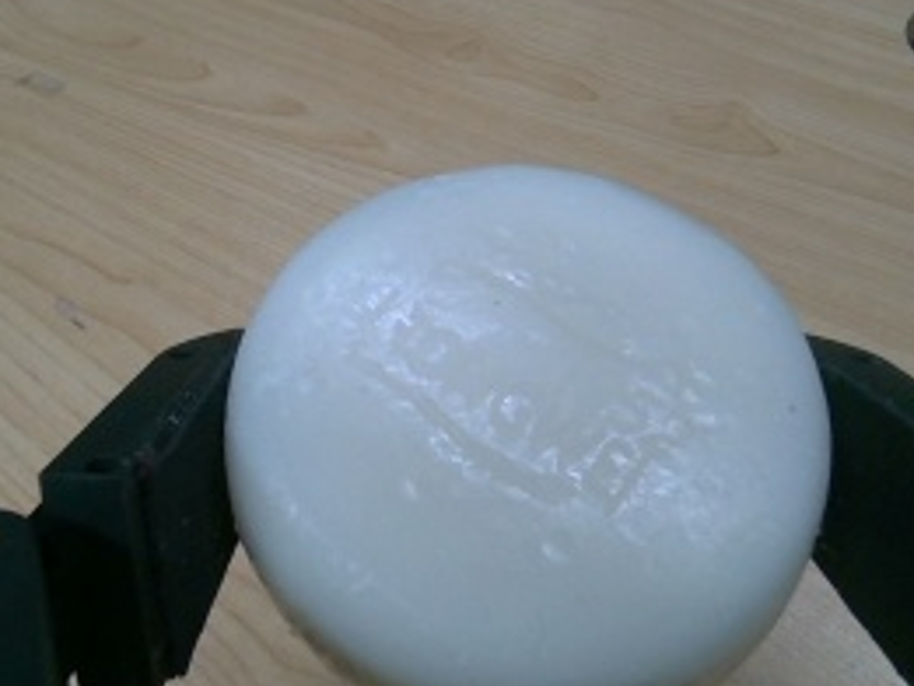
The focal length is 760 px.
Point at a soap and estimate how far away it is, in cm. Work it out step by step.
Pixel: (527, 421)
Opposite edges: (315, 237), (738, 661)
Apparent span = √((738 - 315)² + (661 - 237)²) = 599 px
Physical span ≈ 6.1 cm
Depth = focal length · physical span / apparent span = 760 · 6.1 / 599 = 7.7 cm
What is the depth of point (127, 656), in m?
0.068
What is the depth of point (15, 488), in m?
0.223
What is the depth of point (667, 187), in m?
0.261
